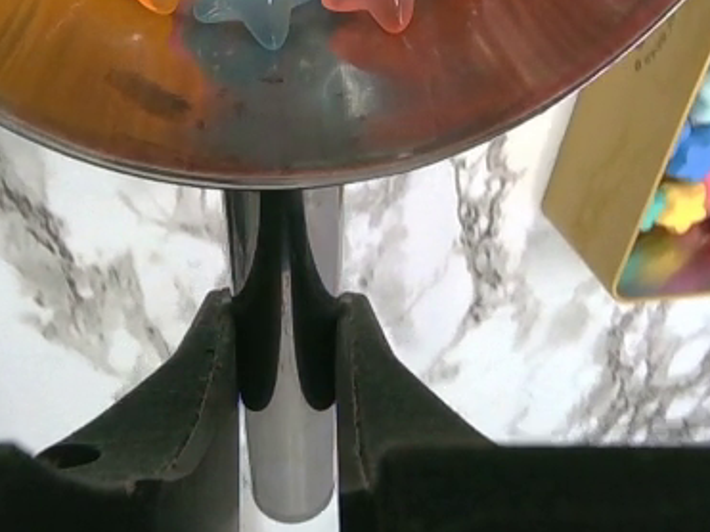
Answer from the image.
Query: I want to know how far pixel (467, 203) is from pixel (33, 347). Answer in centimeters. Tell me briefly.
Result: approx 17.0 centimetres
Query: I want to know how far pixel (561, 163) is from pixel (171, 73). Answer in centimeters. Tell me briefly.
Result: approx 20.7 centimetres
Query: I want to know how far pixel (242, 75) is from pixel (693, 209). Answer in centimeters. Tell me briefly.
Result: approx 24.8 centimetres
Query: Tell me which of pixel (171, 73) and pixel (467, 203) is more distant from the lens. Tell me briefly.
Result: Pixel (467, 203), it's more distant.
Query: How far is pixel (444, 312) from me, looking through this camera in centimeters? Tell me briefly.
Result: I'd estimate 32.4 centimetres.
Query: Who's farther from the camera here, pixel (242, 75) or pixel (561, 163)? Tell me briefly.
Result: The farther one is pixel (561, 163).
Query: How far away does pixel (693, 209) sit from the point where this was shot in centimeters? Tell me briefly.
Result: 30.0 centimetres, roughly.
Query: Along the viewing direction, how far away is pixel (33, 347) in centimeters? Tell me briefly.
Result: It's 27.2 centimetres away.
